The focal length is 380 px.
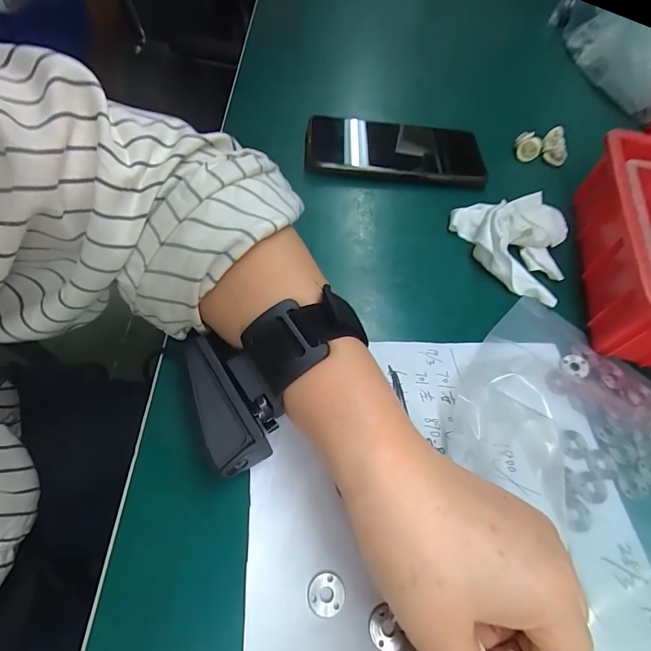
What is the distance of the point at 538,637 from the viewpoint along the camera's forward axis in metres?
0.134

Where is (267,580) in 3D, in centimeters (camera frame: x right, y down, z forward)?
(-2.7, 12.1, 18.0)

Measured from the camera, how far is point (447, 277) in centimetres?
30.0

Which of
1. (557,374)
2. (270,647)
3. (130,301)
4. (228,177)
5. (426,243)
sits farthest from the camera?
(426,243)

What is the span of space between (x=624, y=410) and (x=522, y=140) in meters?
0.272

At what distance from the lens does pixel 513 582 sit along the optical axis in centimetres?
13.2

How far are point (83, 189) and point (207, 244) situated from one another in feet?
0.217

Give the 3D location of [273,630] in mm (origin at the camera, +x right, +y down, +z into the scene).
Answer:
(-23, 136, 170)

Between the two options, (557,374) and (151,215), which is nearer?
(151,215)

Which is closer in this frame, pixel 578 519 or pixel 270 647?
pixel 270 647

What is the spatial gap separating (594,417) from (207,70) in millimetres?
874

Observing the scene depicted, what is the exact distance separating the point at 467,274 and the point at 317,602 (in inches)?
9.52

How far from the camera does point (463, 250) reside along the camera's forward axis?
318mm

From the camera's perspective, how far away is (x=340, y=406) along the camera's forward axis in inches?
6.31

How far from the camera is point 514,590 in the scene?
0.431ft

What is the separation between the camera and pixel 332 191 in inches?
13.44

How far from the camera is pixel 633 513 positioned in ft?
0.698

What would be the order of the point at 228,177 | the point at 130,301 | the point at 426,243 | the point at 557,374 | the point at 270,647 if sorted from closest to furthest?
the point at 270,647, the point at 228,177, the point at 130,301, the point at 557,374, the point at 426,243

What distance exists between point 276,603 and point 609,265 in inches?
12.01

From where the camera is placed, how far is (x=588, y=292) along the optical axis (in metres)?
0.291

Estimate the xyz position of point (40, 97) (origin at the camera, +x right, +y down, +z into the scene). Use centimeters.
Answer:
(-12.7, -10.2, 17.1)

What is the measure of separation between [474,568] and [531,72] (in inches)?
34.27

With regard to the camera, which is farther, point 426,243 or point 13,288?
point 426,243
